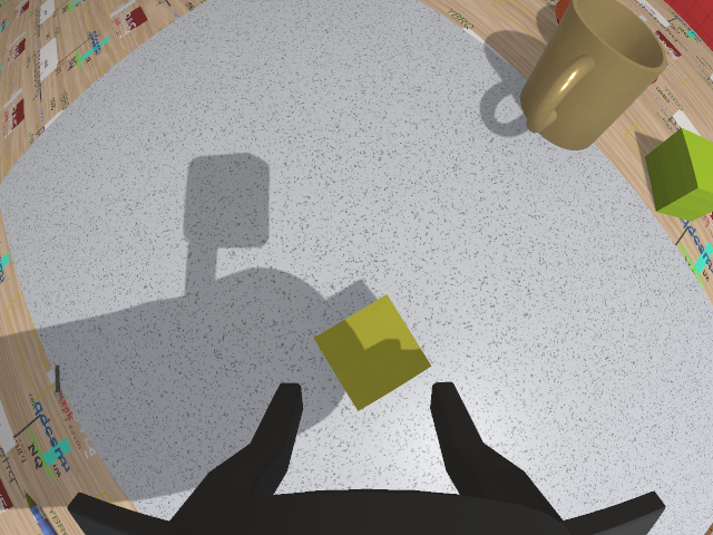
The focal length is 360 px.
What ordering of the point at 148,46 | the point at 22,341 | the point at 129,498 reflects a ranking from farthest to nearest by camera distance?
1. the point at 148,46
2. the point at 22,341
3. the point at 129,498

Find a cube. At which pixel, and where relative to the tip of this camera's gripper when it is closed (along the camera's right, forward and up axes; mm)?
[682,175], offset (222, 64, 105)

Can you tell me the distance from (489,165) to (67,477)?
0.358 metres

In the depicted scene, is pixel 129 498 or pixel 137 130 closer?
pixel 129 498

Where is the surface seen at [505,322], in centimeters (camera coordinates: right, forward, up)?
(8.3, 18.9, -3.1)

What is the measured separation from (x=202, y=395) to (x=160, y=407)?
0.030 m

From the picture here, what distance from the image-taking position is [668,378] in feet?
0.582

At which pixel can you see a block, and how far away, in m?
[372,352], 0.151 m

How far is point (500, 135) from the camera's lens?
215mm

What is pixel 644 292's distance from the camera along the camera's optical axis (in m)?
0.191

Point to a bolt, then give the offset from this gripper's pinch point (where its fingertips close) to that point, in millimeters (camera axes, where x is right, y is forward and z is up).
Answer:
(57, 381), offset (-204, 69, -36)

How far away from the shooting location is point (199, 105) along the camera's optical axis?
8.82 inches

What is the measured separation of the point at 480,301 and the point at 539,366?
5.2 cm

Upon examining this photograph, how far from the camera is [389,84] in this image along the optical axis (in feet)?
0.737

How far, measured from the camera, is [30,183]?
216 millimetres

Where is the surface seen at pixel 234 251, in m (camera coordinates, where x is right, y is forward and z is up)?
(-0.070, 0.200, 0.009)

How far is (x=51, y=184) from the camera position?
21.5 cm

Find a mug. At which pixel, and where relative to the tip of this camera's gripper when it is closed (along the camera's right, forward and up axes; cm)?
[605,76], offset (12.9, 3.3, 14.3)

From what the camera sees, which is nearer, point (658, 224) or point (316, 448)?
point (316, 448)

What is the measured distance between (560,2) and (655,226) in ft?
0.669

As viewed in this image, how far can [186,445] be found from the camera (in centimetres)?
17.5
